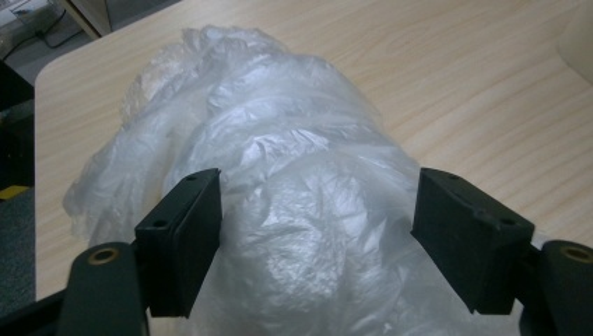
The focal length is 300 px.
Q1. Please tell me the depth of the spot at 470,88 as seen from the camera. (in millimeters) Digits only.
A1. 188

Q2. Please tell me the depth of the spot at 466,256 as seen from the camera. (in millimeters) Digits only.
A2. 73

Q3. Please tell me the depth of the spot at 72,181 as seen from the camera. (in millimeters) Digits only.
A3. 209

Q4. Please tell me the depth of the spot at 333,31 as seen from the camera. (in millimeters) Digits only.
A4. 232

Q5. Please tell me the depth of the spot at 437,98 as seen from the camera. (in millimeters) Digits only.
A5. 189

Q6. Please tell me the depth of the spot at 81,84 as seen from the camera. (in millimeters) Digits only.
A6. 257

